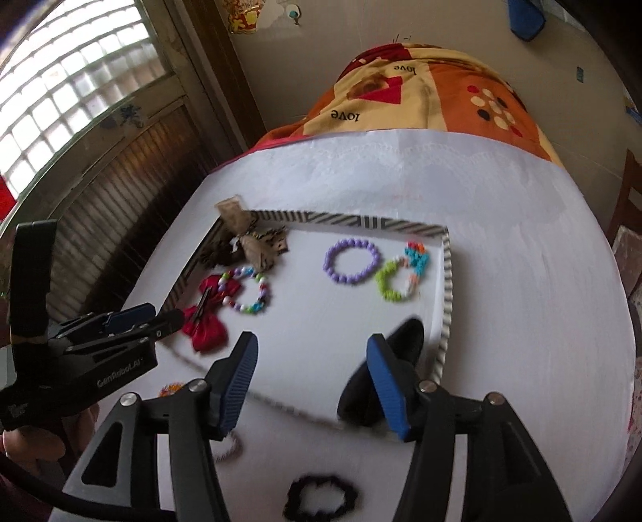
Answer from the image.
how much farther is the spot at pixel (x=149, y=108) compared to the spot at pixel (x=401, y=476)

23.1 centimetres.

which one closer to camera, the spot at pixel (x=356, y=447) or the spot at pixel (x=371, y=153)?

The spot at pixel (x=356, y=447).

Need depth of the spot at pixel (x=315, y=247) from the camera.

32.4 centimetres.

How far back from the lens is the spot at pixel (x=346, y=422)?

16.6 centimetres.

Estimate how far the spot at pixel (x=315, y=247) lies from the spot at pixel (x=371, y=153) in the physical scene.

18.0 centimetres.

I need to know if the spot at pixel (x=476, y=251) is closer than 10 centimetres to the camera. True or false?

False.

